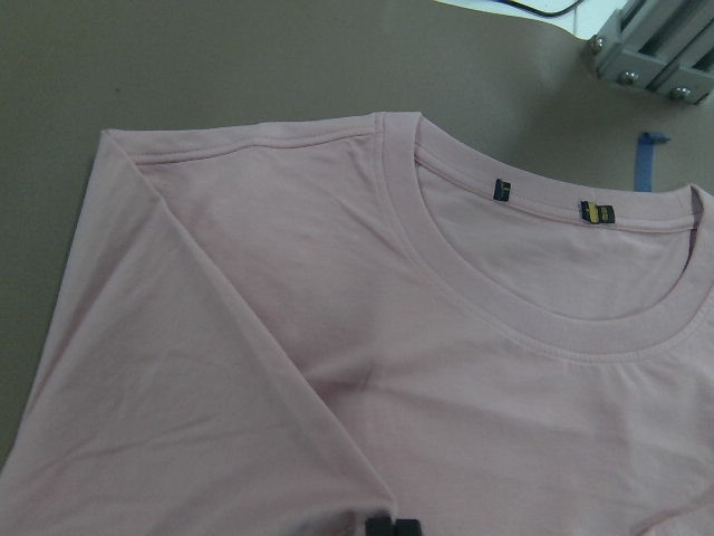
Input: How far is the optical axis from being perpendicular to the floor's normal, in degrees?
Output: 67 deg.
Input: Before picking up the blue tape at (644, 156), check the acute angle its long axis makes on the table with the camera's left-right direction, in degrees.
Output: 63 deg.
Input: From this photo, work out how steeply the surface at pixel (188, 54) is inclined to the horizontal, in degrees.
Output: 0 deg.
